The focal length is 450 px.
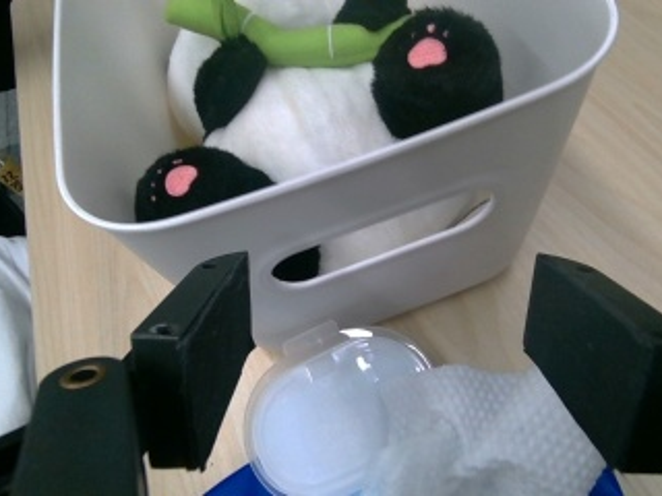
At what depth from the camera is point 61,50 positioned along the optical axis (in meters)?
0.173

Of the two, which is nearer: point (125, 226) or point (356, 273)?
point (125, 226)

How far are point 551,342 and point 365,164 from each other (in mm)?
64

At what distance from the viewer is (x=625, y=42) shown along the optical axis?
320 mm

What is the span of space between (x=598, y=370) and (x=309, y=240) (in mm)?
92

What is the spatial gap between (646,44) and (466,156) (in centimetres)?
28.7

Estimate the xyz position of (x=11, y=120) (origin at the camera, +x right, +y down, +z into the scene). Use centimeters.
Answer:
(-106.7, -42.6, 152.5)

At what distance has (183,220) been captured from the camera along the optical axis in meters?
0.120

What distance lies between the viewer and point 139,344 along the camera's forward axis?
0.217ft

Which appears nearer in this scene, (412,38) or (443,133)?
(443,133)

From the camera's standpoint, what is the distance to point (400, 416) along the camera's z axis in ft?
0.572

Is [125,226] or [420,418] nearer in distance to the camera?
[125,226]

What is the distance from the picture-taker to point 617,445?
69 mm

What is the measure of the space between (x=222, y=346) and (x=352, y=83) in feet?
0.486

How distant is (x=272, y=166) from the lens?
192mm

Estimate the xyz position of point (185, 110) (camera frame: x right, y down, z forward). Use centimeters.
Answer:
(-8.3, -7.9, 25.9)

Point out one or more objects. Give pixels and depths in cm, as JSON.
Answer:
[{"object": "white wipe", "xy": [487, 412], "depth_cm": 15.7}]

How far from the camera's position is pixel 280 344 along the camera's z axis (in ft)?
0.719
